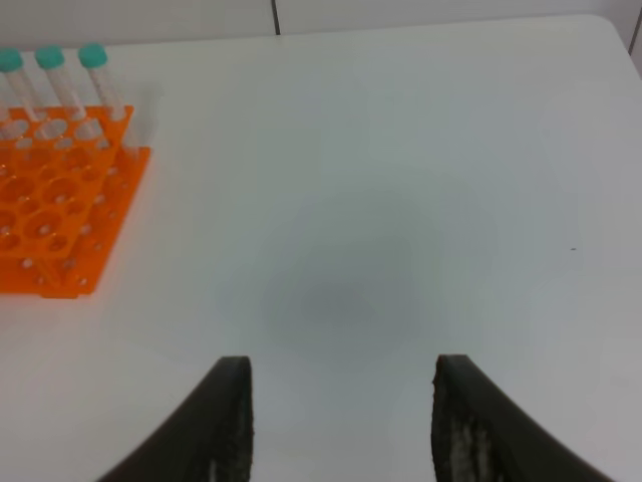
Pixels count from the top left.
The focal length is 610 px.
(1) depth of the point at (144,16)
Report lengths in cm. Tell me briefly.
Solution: Around 66.0 cm.
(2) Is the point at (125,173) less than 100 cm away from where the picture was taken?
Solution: yes
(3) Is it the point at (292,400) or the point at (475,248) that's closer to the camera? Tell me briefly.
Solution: The closer one is the point at (292,400).
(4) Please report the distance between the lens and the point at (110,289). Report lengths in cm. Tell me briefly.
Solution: Roughly 46.8 cm from the viewpoint.
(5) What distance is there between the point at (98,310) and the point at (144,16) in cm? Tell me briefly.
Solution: It's about 35.7 cm.
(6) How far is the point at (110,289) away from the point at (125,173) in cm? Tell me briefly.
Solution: 11.5 cm or so.
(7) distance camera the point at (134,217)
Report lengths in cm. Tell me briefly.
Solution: I'd estimate 51.5 cm.
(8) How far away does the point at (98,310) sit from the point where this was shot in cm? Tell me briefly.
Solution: About 45.7 cm from the camera.
